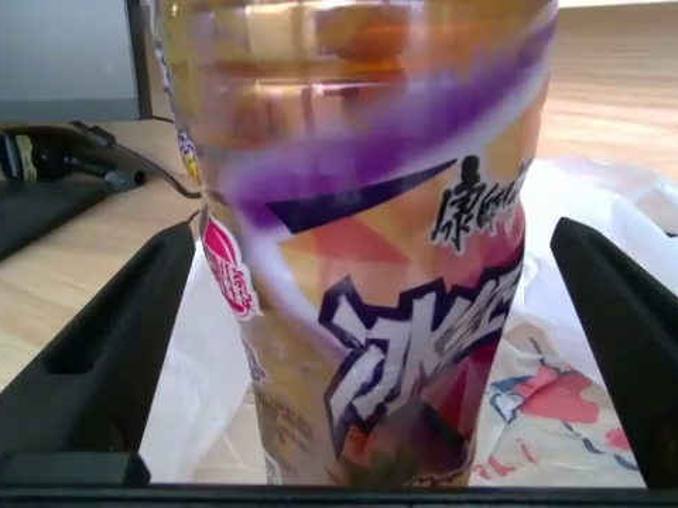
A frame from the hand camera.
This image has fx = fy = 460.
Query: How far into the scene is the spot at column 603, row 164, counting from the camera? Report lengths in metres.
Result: Depth: 0.235 m.
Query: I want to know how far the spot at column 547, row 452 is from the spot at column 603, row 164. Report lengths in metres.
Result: It's about 0.145 m.
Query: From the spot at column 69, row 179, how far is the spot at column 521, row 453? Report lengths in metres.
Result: 0.521 m or so.
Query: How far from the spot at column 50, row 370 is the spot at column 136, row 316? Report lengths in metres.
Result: They're about 0.017 m apart.
